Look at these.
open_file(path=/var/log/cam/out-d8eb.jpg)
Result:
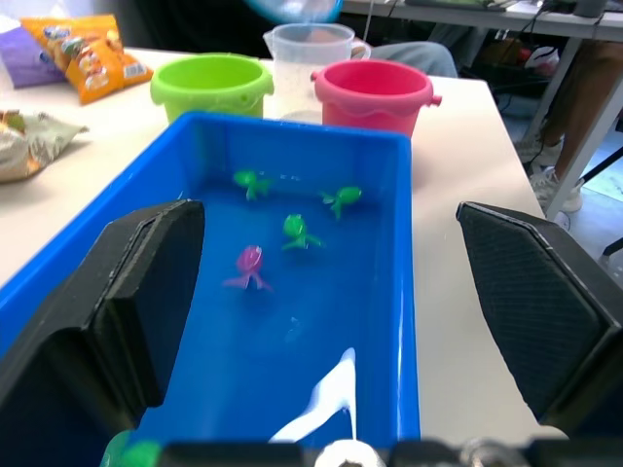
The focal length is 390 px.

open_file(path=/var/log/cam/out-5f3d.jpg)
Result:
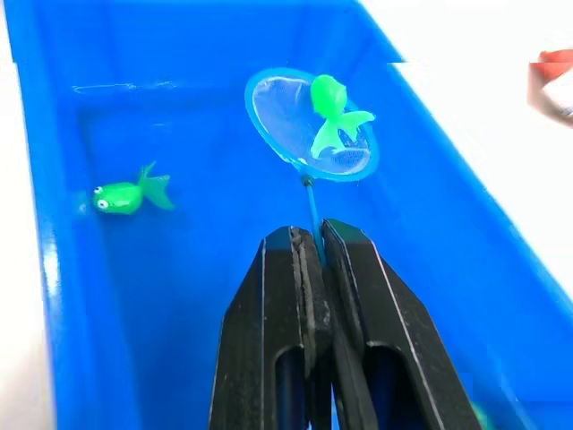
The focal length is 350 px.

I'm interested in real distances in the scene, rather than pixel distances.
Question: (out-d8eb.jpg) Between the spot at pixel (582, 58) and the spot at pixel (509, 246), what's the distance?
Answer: approx 1644 millimetres

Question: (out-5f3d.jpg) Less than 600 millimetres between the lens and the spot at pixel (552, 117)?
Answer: Yes.

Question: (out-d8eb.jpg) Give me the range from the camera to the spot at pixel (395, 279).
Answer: I'd say 183 millimetres.

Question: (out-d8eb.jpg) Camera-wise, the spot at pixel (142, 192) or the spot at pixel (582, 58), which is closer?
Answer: It's the spot at pixel (142, 192).

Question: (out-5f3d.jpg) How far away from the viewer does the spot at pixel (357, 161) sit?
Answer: About 160 millimetres from the camera.

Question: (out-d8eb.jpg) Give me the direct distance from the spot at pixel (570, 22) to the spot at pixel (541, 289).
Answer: About 1190 millimetres.

